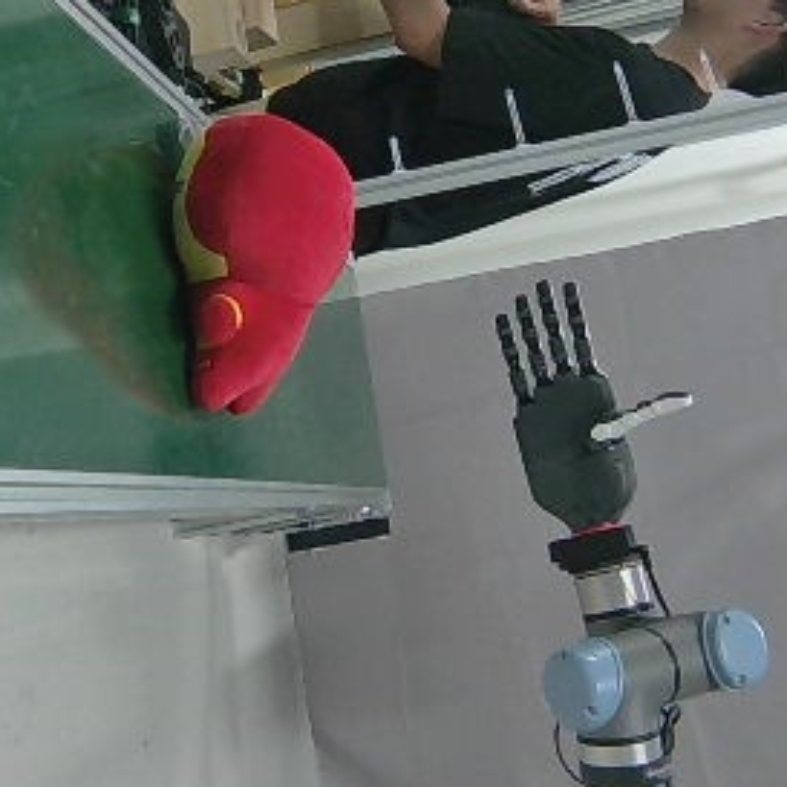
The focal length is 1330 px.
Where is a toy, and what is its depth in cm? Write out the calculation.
Position in the image: (260, 191)
Edges: (263, 116), (263, 402)
Apparent span = 402 - 116 = 286 px
Real span ≈ 18.9 cm
Depth = focal length × real span / apparent span = 1330 × 18.9 / 286 = 87.9 cm
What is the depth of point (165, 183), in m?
0.843
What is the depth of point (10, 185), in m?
0.593
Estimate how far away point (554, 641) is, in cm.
167.0
